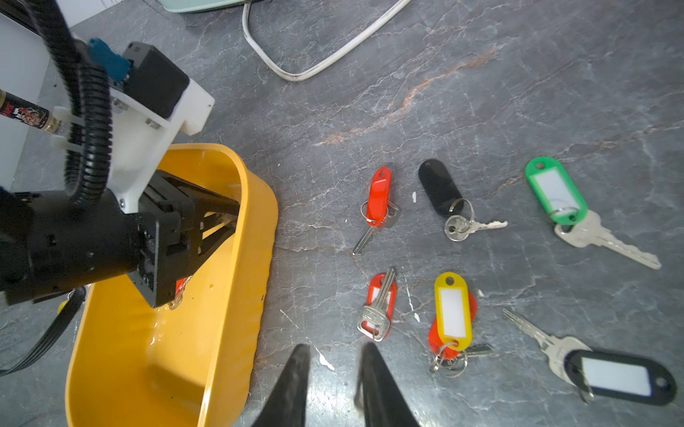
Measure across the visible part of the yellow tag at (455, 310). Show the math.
True span ≈ 2.2 cm
Edge pixels: (437, 312), (469, 310)
Span in the image = √((469 - 437)² + (312 - 310)²) = 32 px
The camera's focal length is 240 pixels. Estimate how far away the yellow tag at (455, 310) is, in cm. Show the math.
Depth = focal length × true span / span in the image = 240 × 2.2 / 32 = 16.5 cm
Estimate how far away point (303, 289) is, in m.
0.222
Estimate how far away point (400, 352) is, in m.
0.184
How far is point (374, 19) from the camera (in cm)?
25.2
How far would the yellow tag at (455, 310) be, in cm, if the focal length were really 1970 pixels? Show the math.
Depth = focal length × true span / span in the image = 1970 × 2.2 / 32 = 135.4 cm
